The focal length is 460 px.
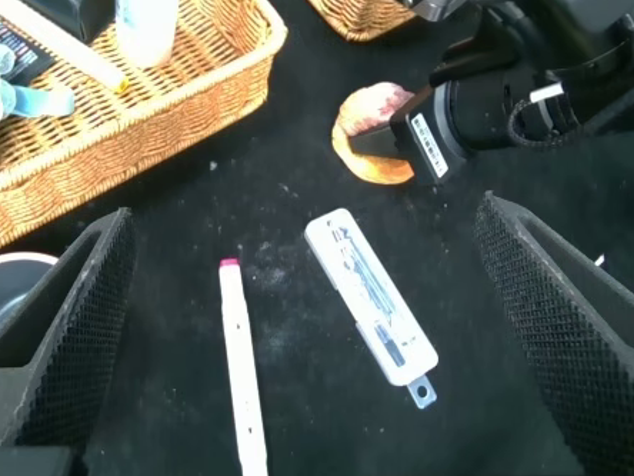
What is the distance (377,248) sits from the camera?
13.84 inches

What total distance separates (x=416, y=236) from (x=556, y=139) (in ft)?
0.44

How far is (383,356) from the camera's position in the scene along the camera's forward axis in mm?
309

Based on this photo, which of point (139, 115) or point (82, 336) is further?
point (139, 115)

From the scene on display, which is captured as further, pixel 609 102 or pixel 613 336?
pixel 609 102

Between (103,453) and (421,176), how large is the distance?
0.25 meters

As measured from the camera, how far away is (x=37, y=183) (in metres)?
0.25

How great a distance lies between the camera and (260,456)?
0.874 feet

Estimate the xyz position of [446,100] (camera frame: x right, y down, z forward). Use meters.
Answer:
(0.076, -0.082, 0.283)

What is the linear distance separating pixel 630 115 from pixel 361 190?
0.18m

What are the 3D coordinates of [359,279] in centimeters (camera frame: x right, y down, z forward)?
(2.8, 2.9, 32.5)

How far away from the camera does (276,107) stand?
37.4cm

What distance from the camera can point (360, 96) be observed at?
34.7 cm

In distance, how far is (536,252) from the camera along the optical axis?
10.0cm

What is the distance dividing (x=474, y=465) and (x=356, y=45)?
34.7 cm

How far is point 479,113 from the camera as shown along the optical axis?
27.2cm

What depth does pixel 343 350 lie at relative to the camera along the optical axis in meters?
0.32

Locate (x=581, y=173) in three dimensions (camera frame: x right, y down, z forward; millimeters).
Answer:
(233, -57, 432)

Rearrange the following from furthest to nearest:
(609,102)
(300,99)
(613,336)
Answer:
(300,99) → (609,102) → (613,336)

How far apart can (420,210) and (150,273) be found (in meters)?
0.21

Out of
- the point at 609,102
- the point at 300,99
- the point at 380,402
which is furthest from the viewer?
the point at 300,99

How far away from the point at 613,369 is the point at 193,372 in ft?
0.82
